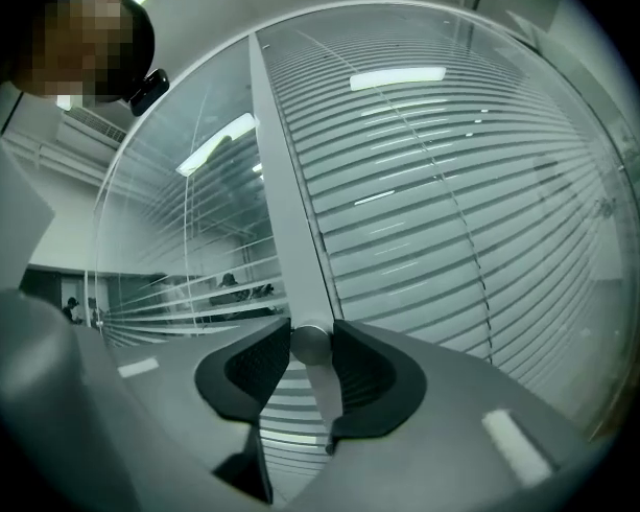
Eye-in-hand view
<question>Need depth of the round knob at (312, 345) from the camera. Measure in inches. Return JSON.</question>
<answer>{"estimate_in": 4.5}</answer>
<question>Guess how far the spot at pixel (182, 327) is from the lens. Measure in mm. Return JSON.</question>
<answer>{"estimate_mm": 189}</answer>
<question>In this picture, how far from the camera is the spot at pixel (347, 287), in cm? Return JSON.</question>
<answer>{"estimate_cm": 13.9}</answer>
